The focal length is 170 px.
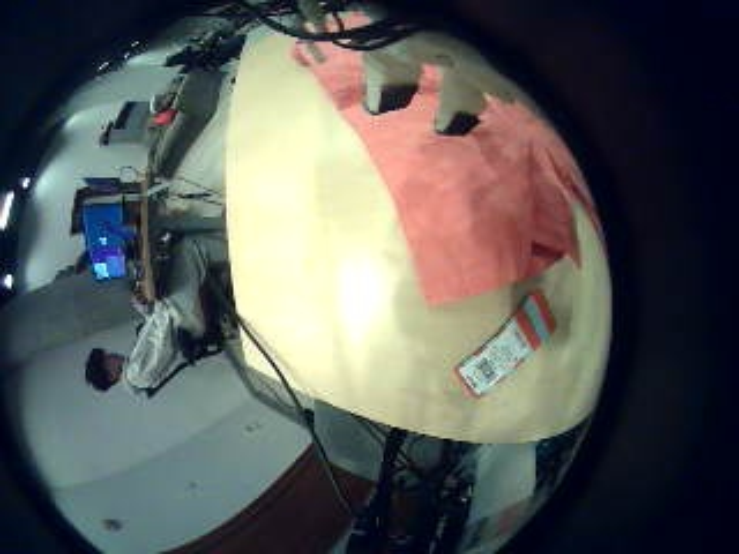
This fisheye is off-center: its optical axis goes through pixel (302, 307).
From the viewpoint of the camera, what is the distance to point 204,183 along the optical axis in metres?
1.624

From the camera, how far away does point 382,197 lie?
0.353ft

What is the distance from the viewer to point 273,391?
1.642 metres

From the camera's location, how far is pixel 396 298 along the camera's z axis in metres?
0.122

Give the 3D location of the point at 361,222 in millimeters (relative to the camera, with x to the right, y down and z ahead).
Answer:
(46, -66, 123)

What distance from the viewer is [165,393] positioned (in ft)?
4.239

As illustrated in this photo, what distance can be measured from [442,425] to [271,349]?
22.0 cm

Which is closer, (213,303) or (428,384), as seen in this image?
(428,384)

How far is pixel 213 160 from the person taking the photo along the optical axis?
1.433 meters

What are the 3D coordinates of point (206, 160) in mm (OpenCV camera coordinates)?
(-1178, -1818, 1527)

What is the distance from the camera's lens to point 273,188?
164 mm

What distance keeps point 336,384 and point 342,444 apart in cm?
39.9

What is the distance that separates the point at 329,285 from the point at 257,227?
0.116m

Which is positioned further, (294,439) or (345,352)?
(294,439)

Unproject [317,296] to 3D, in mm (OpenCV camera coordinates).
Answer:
(15, -10, 165)

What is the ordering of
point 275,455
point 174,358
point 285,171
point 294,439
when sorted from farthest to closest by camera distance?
point 294,439 → point 275,455 → point 174,358 → point 285,171

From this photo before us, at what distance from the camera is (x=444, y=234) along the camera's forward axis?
0.086 metres

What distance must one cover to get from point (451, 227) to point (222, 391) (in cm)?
207.4

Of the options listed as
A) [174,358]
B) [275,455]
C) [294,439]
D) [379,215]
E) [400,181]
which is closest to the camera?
[400,181]

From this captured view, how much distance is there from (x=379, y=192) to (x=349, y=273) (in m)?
0.069

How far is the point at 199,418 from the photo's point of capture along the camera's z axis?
1359 mm

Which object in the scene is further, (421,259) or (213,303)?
(213,303)

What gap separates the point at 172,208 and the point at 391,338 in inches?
135.99
